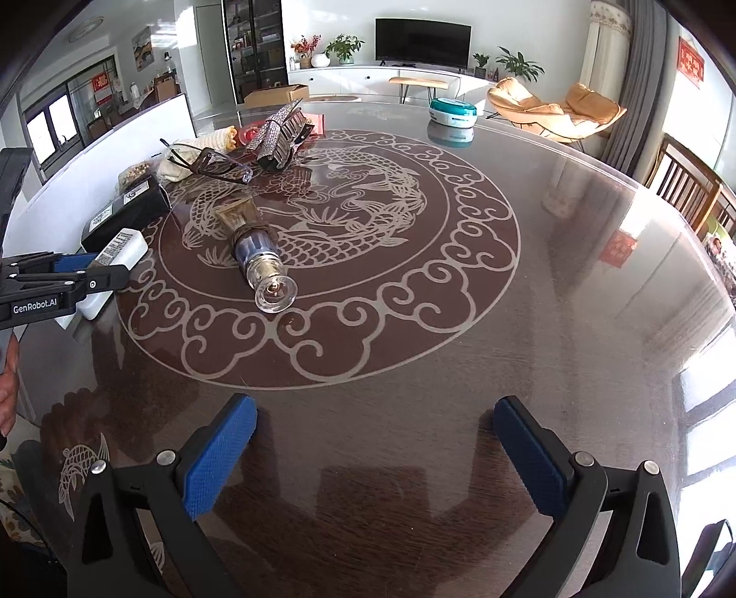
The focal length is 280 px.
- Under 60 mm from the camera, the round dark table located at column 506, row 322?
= No.
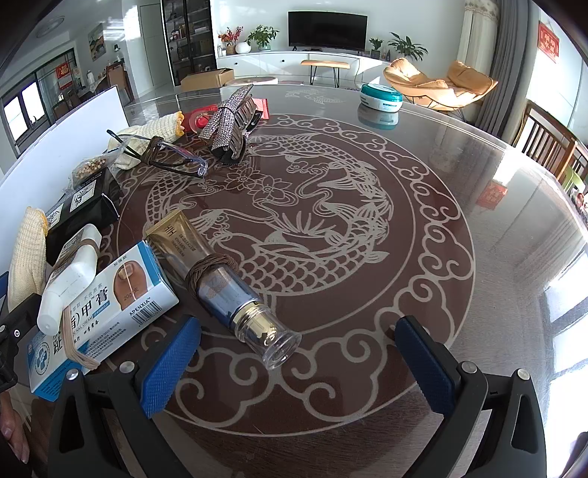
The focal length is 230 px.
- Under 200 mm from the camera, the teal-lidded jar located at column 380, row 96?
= No.
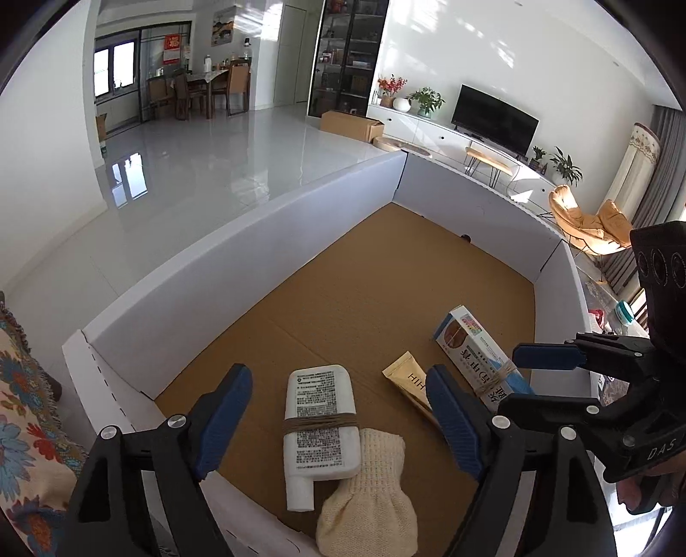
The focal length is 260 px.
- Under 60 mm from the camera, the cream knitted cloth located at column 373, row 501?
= No.
